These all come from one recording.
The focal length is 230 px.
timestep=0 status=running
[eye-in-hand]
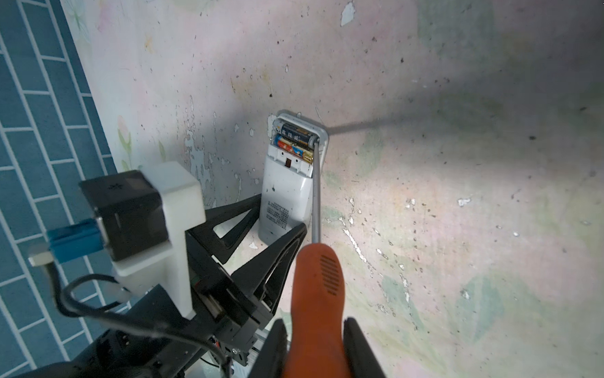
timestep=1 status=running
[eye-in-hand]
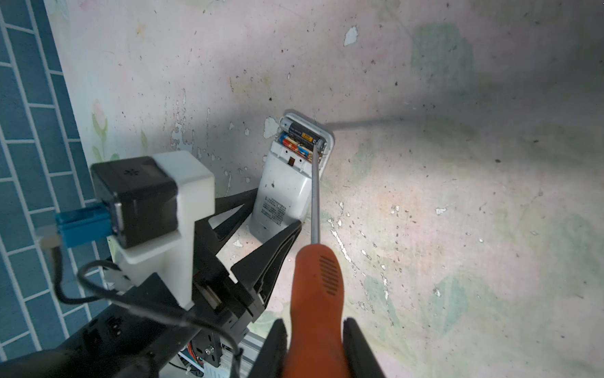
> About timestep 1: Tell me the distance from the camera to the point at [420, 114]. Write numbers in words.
sixteen centimetres
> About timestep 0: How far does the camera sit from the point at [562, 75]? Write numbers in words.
eleven centimetres
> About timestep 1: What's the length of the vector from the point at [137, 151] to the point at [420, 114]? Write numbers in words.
forty centimetres
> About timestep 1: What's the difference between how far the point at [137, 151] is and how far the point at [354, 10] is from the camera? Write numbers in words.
twenty centimetres
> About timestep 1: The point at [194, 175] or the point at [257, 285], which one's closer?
the point at [194, 175]
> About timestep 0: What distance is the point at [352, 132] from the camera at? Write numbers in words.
eighteen centimetres
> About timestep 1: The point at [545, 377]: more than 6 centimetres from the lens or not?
yes
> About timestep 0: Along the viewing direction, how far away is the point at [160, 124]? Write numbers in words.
thirty-six centimetres
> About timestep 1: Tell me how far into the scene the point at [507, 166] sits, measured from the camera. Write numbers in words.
fourteen centimetres
